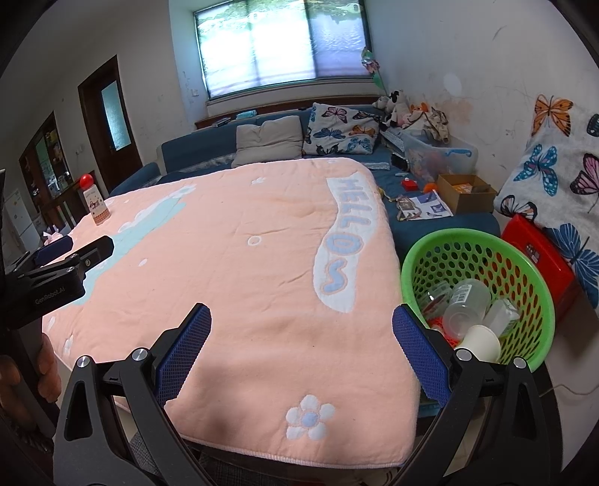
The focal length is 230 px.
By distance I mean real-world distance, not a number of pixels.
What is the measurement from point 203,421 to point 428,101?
187.6 centimetres

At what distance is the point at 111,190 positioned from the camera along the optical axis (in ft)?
7.901

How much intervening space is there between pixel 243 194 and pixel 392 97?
1726 millimetres

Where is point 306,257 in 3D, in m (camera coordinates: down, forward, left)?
(0.023, 0.332, -0.007)

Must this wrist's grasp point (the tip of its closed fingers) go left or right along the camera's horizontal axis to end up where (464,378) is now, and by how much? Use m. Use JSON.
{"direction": "right", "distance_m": 0.051}

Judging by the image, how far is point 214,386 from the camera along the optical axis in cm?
18.6

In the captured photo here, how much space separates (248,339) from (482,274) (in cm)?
41.6

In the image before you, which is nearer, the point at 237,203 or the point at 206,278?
the point at 206,278

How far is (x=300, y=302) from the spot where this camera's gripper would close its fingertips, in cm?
14.2

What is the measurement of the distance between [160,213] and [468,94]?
1481mm

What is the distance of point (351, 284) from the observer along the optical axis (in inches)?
11.06

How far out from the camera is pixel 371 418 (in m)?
0.150

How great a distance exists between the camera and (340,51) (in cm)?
200.8

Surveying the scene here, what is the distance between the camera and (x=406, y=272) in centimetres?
27.6

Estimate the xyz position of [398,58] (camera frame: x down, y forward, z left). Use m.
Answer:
(-1.637, 1.442, -0.862)

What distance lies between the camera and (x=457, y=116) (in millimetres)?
967

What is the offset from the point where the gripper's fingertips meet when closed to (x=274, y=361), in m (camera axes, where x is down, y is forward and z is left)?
(0.084, 0.078, 0.029)

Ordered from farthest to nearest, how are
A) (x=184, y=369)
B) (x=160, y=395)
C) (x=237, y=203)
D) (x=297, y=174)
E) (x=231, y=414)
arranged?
(x=297, y=174)
(x=237, y=203)
(x=231, y=414)
(x=184, y=369)
(x=160, y=395)

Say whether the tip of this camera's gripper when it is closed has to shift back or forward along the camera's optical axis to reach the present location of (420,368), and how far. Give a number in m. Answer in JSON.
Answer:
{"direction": "back", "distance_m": 0.056}

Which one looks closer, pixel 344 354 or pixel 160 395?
pixel 160 395

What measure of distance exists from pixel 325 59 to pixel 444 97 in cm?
174.2

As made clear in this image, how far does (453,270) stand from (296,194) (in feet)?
1.185

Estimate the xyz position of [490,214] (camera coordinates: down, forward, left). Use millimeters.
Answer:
(-126, 813, -887)

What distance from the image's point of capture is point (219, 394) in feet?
0.587

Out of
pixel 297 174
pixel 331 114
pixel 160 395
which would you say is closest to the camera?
pixel 160 395

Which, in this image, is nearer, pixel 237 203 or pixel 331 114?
pixel 237 203

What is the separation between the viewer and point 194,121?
2086 millimetres
